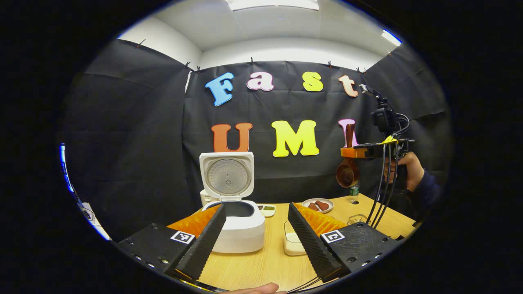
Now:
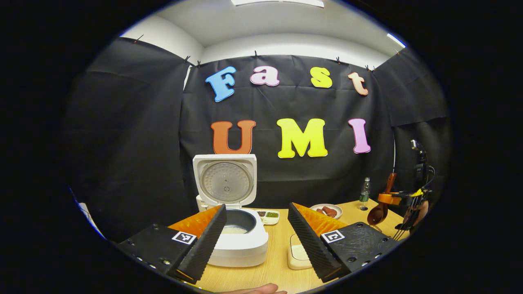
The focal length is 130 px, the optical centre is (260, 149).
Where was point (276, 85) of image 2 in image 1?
[270, 89]
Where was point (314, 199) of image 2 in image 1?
[308, 194]
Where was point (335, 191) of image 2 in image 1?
[328, 187]
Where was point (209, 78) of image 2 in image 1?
[208, 84]
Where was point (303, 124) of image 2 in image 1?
[296, 125]
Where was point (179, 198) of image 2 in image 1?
[183, 195]
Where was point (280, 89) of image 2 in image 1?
[275, 94]
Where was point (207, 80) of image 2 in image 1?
[207, 85]
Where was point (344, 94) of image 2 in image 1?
[334, 96]
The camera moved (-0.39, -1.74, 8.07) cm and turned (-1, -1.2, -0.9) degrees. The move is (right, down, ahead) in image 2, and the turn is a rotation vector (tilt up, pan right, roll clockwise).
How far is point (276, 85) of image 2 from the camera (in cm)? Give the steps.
In image 1: (270, 89)
Lens distortion: too large to triangulate
Estimated depth ≈ 80.4 cm
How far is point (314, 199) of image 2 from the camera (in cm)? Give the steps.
In image 1: (308, 194)
Lens distortion: too large to triangulate
Estimated depth ≈ 75.0 cm
